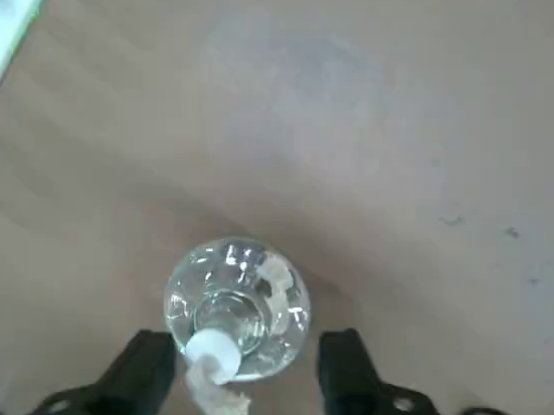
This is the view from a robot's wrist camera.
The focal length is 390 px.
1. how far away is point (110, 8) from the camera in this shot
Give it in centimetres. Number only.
23.4
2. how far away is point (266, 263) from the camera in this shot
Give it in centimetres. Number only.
19.8
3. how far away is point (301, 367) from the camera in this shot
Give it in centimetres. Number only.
24.7
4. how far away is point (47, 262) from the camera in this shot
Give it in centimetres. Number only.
25.4
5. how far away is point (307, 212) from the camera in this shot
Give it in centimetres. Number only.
23.7
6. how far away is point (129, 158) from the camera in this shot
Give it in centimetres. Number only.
24.2
